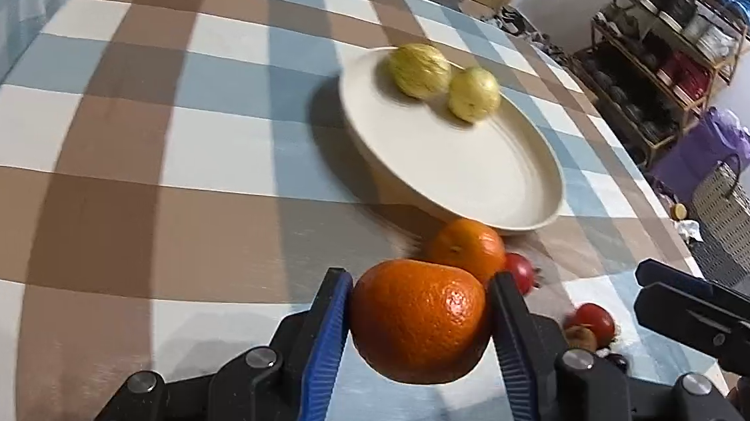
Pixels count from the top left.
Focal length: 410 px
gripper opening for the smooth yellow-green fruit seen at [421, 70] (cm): 4.6
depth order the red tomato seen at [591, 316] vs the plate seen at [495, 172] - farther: plate
